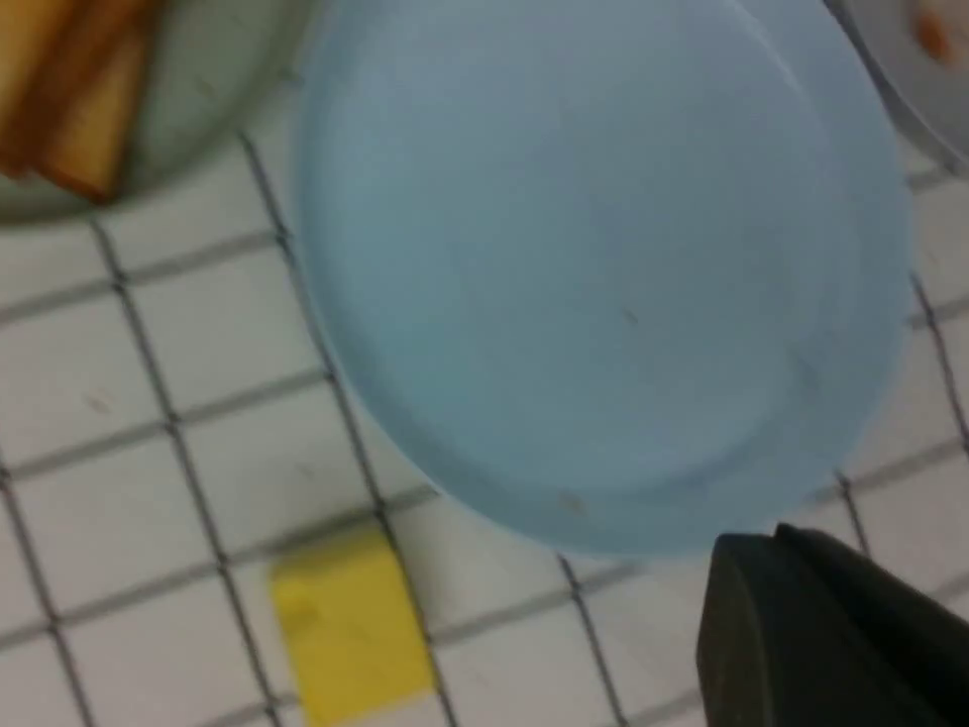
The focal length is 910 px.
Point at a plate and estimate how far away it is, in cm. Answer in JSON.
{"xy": [602, 203], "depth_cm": 28.7}
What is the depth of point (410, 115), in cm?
27.7
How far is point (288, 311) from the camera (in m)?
0.272
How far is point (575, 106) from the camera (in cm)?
28.6
